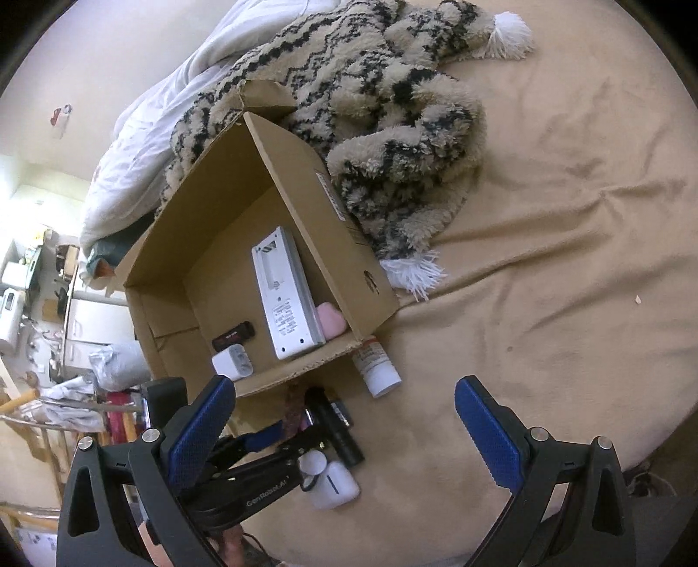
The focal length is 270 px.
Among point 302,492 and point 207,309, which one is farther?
point 207,309

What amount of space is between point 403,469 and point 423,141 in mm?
260

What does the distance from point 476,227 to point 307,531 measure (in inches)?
14.53

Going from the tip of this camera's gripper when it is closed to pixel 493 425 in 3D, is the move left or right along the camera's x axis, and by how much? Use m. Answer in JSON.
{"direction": "right", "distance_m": 0.047}

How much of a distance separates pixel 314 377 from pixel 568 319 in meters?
0.23

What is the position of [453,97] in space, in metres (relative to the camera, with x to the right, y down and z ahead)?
(0.076, -0.146, 0.139)

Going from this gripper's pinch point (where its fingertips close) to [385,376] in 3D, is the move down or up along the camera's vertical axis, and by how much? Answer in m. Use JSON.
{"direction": "down", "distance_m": 0.021}

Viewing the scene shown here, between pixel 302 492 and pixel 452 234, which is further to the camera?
pixel 302 492

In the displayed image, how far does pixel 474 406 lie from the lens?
87 mm

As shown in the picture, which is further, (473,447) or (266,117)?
(266,117)

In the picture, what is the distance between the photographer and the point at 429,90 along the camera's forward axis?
0.482ft

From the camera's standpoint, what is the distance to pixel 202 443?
0.243ft

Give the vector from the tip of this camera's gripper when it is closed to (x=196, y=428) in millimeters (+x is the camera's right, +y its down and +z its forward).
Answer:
(-52, 6, -56)

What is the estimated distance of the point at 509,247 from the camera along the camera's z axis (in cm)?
17.8

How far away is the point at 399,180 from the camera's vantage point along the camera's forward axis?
19.3cm

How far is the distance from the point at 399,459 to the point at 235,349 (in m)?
0.23

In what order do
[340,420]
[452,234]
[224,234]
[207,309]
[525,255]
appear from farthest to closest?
[207,309] > [224,234] > [340,420] > [452,234] > [525,255]

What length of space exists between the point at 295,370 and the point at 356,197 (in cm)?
14.6

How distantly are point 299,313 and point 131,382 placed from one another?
213.3 centimetres

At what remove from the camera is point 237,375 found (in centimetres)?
30.0

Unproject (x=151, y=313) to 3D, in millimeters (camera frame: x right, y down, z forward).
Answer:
(-267, 15, 295)

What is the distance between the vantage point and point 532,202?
0.17 meters

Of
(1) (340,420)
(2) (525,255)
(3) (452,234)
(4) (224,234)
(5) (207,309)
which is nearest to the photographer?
(2) (525,255)

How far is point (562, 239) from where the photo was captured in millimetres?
150

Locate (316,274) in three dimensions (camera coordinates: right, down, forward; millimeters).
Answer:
(-29, -27, 258)

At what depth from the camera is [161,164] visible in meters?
0.42

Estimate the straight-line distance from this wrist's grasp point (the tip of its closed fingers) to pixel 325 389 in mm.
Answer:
134
